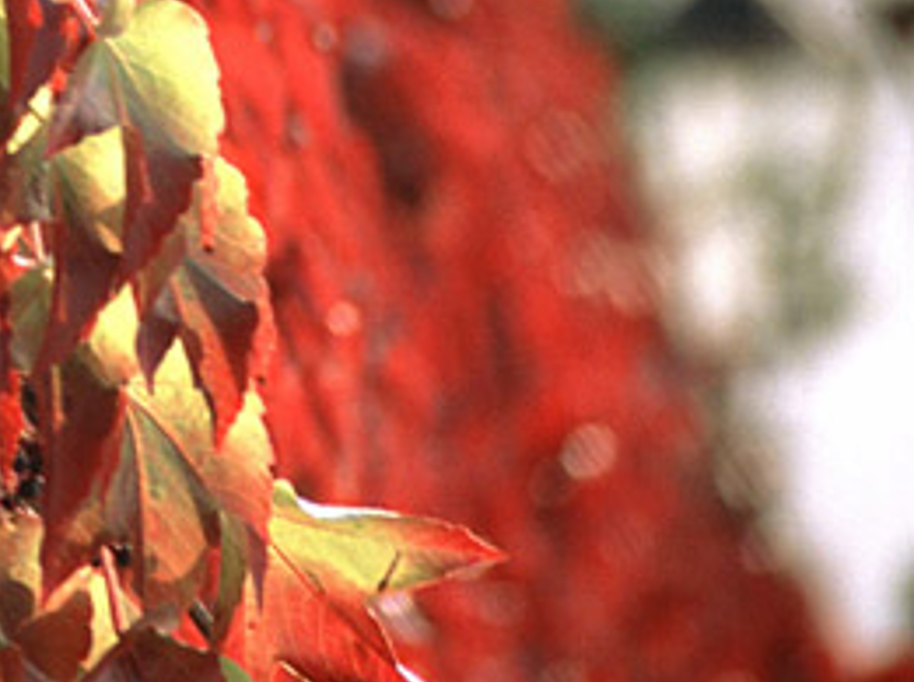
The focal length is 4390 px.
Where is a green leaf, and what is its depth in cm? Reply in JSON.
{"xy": [173, 470], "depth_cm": 135.2}
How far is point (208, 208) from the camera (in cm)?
137.6
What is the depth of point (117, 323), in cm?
134.8
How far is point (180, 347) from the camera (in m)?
1.379
